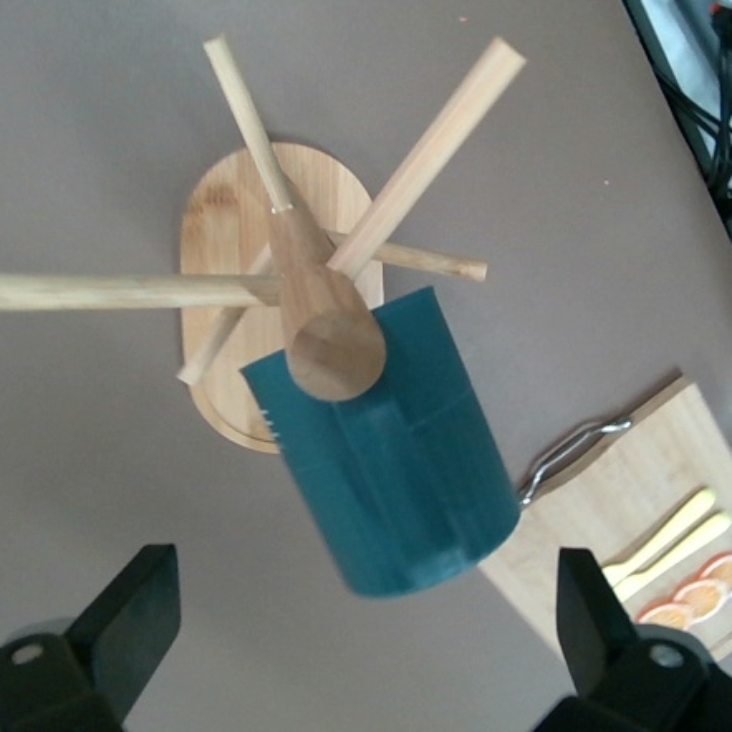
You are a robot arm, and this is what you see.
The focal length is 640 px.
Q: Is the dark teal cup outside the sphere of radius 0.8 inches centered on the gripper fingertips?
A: Yes
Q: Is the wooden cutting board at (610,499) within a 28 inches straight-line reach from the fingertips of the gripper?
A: Yes
